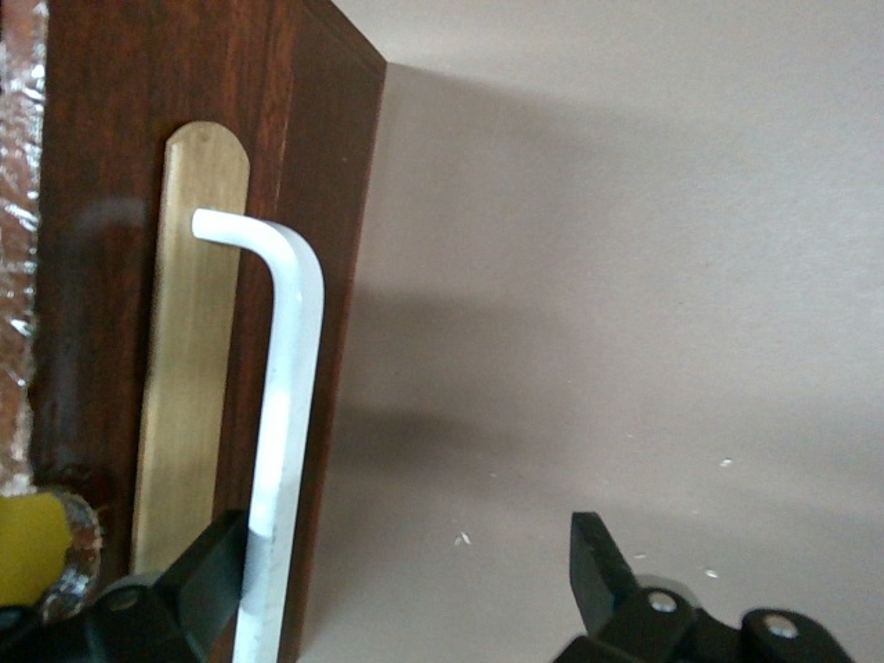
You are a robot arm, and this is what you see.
(1) Aligning with the yellow block. Lateral correction? Vertical correction? No need to be exact. Say it as you would aloud.
Solution: left by seventy-seven millimetres, up by twenty-four millimetres
(2) Right or left: which way to slide the gripper toward the white handle?
Solution: left
(3) From where this photo was taken, how far away is the yellow block? No need to be exact. Say it as you would aloud.
Solution: one hundred thirteen millimetres
(4) Estimate the distance from the camera to the white handle. No need to be exact. Say it as you would aloud.
Solution: one hundred thirty-one millimetres
(5) In the gripper's camera frame: up or down to point at the white handle?
Solution: up
